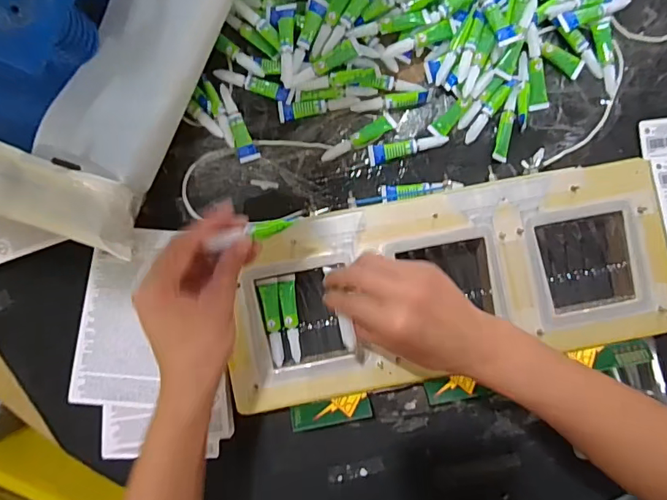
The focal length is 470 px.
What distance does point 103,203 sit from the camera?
0.407 m

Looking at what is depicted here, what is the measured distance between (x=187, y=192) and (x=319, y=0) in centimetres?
23.0

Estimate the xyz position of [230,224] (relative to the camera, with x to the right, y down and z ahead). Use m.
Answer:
(-0.075, -0.019, 0.346)

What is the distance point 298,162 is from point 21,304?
1.034ft

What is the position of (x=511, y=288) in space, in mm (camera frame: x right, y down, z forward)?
(169, 37, 441)

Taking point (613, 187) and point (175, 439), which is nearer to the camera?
point (175, 439)

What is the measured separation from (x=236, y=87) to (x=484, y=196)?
0.272 m

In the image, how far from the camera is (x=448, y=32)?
0.457 meters

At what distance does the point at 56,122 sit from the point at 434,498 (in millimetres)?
491

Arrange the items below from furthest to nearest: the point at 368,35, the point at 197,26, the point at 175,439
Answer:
the point at 368,35
the point at 197,26
the point at 175,439

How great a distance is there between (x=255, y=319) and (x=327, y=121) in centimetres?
21.2

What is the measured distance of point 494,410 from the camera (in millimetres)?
476

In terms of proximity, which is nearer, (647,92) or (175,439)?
(175,439)

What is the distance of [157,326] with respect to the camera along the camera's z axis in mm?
328

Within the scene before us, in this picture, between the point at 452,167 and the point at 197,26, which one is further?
the point at 452,167

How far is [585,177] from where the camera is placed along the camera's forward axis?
17.47 inches

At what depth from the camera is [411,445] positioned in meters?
0.475

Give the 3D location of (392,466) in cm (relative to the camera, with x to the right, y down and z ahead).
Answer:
(5.9, 21.8, 47.5)

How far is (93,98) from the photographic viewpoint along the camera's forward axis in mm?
403

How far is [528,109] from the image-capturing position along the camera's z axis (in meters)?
0.477

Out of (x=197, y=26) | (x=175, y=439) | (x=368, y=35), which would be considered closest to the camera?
(x=175, y=439)

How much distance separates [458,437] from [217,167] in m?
0.367

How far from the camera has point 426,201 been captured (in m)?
0.449
